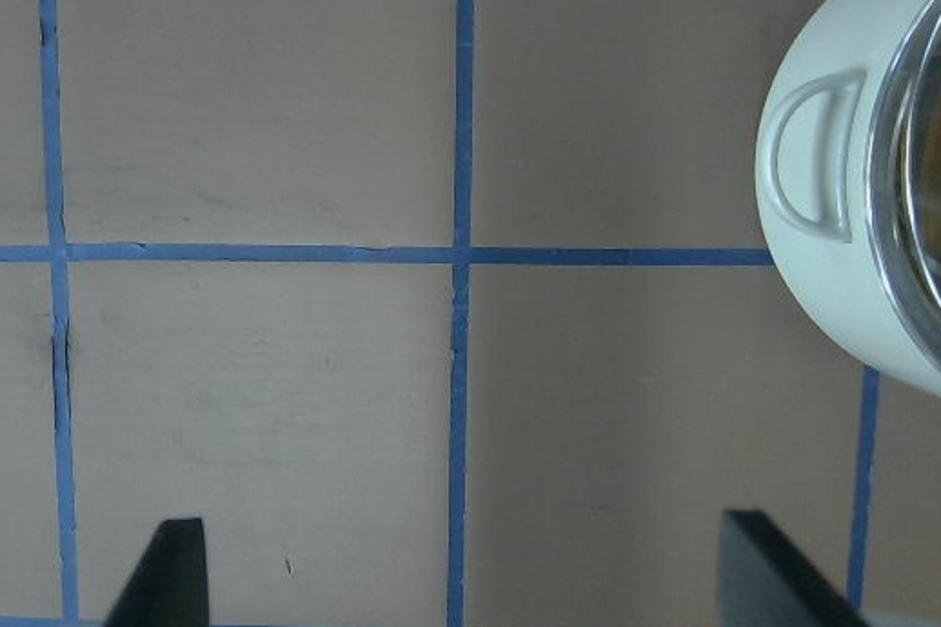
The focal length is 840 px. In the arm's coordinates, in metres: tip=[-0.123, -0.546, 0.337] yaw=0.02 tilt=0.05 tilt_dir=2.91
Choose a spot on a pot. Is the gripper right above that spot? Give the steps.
Pot: pixel (863, 120)
Spot straight below the gripper: (439, 276)
Gap right in the image ~ 0.174 m
Gap up in the image ~ 0.084 m
Image right, in the arm's axes = (cos(yaw), sin(yaw)) = (cos(0.02), sin(0.02)) = (1.000, 0.020)
Image up, in the arm's axes = (-sin(yaw), cos(yaw)) = (-0.020, 1.000)
Move = gap right * image right + gap up * image up = 0.174 * (1.000, 0.020) + 0.084 * (-0.020, 1.000) = (0.172, 0.087) m
Target = tip + move = (-0.123, -0.546) + (0.172, 0.087) = (0.049, -0.459) m
Distance to move = sqrt(0.172**2 + 0.087**2) = 0.193 m
Lined up (within 0.02 m)? 0.193 >= 0.02, so no
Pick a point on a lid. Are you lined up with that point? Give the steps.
Lid: pixel (920, 284)
Spot straight below the gripper: (439, 276)
Gap right in the image ~ 0.197 m
Gap up in the image ~ 0.015 m
Image right, in the arm's axes = (cos(yaw), sin(yaw)) = (cos(0.02), sin(0.02)) = (1.000, 0.020)
Image up, in the arm's axes = (-sin(yaw), cos(yaw)) = (-0.020, 1.000)
Move = gap right * image right + gap up * image up = 0.197 * (1.000, 0.020) + 0.015 * (-0.020, 1.000) = (0.197, 0.019) m
Target = tip + move = (-0.123, -0.546) + (0.197, 0.019) = (0.074, -0.527) m
Distance to move = sqrt(0.197**2 + 0.019**2) = 0.198 m
Lined up (within 0.02 m)? 0.198 >= 0.02, so no
